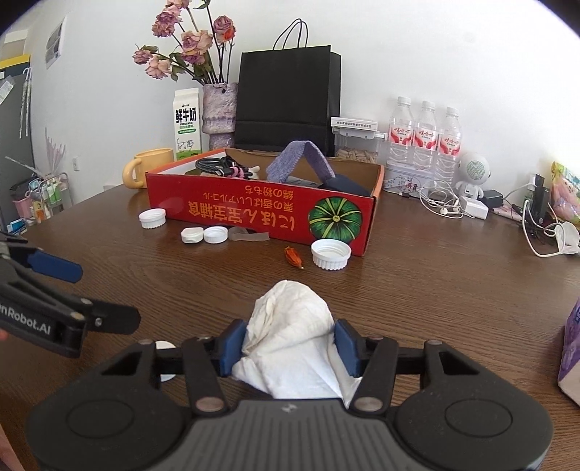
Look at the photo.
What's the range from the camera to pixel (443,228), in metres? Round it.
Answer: 0.40 m
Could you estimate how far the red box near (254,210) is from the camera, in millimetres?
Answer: 314 mm
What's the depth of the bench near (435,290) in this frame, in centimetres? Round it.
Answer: 25 cm
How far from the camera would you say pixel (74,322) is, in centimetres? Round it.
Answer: 9 cm
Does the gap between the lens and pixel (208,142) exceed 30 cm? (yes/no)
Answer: yes
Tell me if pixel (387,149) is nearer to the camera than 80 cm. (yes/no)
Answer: yes
